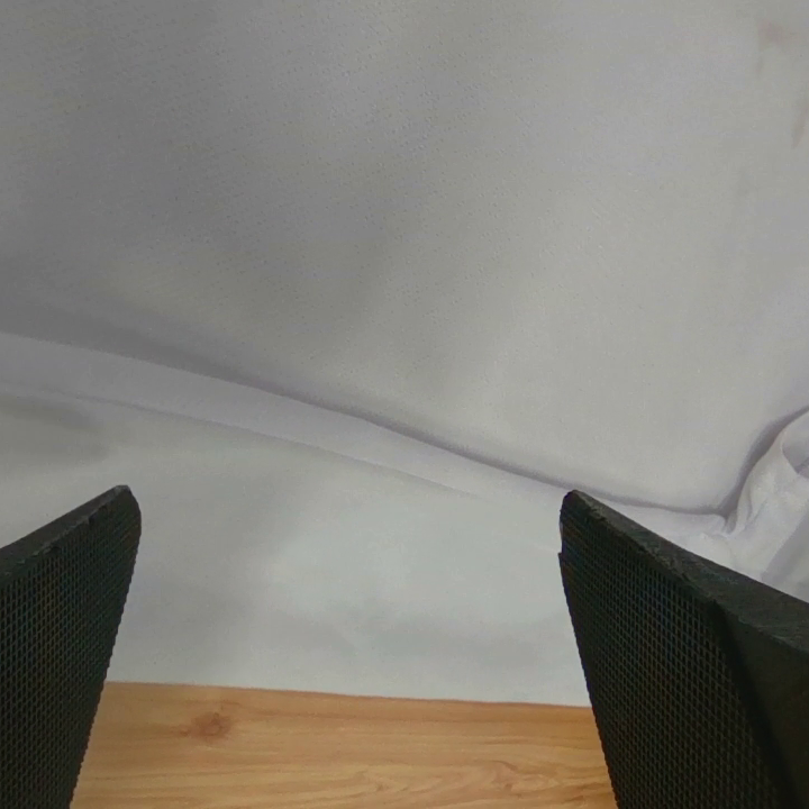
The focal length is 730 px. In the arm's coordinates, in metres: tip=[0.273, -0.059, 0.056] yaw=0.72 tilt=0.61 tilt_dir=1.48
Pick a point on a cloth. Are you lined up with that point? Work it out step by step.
Cloth: at (357, 271)
Spot straight below the gripper: (263, 409)
Offset right in the picture ~ 0.026 m
Offset up in the picture ~ 0.033 m
Picture right, in the arm's axes = (cos(yaw), sin(yaw)) = (cos(0.72), sin(0.72)) = (0.752, 0.659)
Picture up, in the arm's axes = (-sin(yaw), cos(yaw)) = (-0.659, 0.752)
Move = offset right * picture right + offset up * picture up = 0.026 * (0.752, 0.659) + 0.033 * (-0.659, 0.752) = (-0.002, 0.042) m
New position = tip + move = (0.273, -0.059) + (-0.002, 0.042) = (0.271, -0.017) m
Length of the move = sqrt((-0.002)**2 + 0.042**2) = 0.042 m
Lined up (within 0.02 m)? 0.042 >= 0.02, so no
